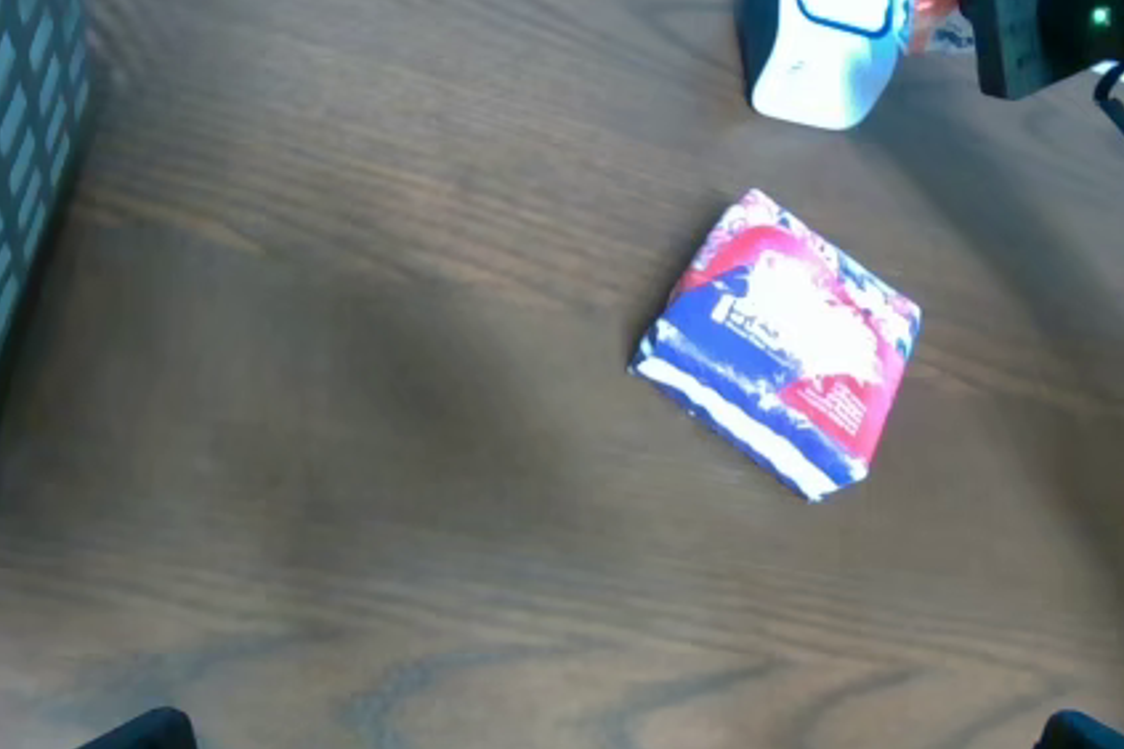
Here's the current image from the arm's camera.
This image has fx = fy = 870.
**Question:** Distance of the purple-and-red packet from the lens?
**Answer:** 18.3 in

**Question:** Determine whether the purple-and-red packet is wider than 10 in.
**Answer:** no

